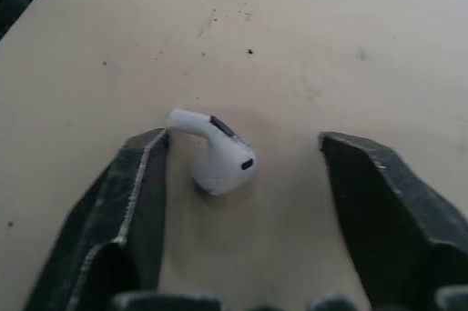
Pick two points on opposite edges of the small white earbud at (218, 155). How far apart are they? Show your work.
True size ≈ 2.3 cm
Opposite edges: (198, 113), (235, 189)
Size in the image = sqrt((235 - 198)^2 + (189 - 113)^2) = 85 px
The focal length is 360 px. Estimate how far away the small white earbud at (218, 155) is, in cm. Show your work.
Depth = focal length * true size / size in the image = 360 * 2.3 / 85 = 9.7 cm
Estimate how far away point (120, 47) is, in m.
0.13
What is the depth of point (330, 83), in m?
0.12
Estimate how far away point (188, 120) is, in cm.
9.8
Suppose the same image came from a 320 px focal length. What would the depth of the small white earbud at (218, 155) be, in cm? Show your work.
Depth = focal length * true size / size in the image = 320 * 2.3 / 85 = 8.7 cm
